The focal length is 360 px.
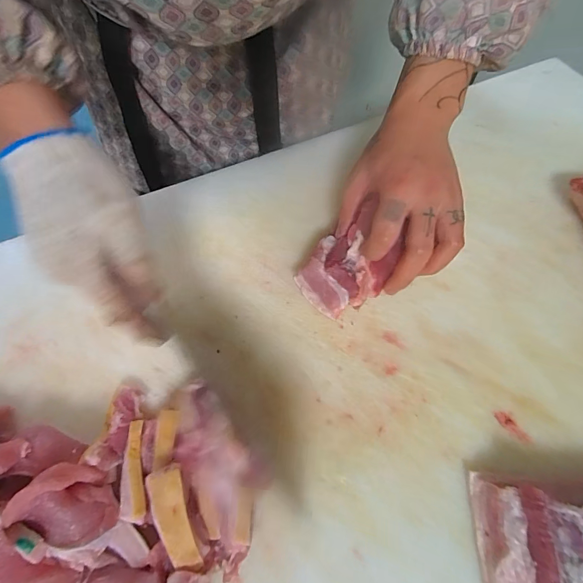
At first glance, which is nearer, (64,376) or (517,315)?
(64,376)

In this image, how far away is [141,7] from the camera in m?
0.22

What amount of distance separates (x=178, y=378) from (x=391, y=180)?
0.26 m

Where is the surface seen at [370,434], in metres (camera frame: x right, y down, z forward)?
(0.065, 0.118, 0.316)

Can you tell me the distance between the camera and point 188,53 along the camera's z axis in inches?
15.45

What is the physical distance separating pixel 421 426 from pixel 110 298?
271 mm

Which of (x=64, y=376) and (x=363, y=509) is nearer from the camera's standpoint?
(x=363, y=509)

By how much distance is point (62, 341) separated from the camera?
0.34 m

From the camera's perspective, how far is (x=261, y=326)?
356 mm

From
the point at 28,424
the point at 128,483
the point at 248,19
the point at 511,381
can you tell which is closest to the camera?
the point at 248,19

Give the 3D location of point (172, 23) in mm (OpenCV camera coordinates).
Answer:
(-83, -186, 232)

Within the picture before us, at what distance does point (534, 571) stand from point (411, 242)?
238 millimetres

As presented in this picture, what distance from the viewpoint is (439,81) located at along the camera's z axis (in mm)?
312

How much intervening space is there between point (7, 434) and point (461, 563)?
363 millimetres

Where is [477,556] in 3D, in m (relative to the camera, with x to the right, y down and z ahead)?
(0.132, 0.189, 0.281)

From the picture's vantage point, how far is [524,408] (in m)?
0.33

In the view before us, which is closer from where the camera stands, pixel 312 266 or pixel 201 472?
pixel 201 472

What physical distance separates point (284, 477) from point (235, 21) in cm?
34.5

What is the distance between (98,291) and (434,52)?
13.12 inches

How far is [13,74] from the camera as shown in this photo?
211 mm

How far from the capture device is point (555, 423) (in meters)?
0.32

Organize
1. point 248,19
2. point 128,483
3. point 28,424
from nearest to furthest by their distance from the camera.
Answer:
point 248,19, point 128,483, point 28,424

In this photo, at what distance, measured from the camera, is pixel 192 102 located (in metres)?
0.41
